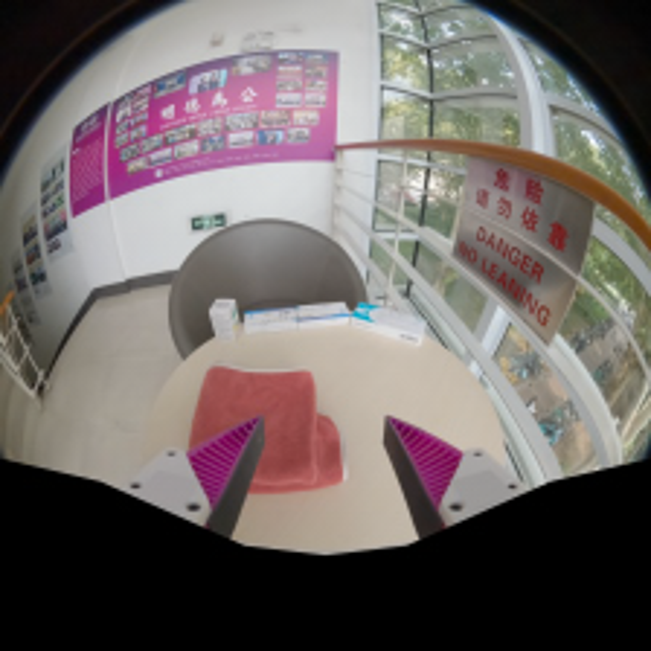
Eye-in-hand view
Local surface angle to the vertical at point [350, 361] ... 90 deg
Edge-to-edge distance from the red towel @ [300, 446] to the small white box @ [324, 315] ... 16.8cm
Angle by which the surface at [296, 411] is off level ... 1 deg
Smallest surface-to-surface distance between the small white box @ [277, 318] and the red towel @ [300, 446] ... 15.3cm
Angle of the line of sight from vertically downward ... 52 deg
